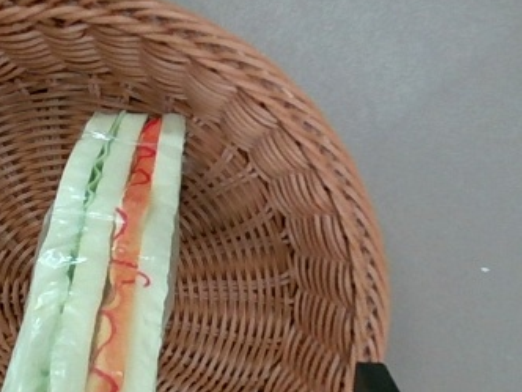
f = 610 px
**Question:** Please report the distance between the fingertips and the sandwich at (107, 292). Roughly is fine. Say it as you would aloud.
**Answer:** three inches

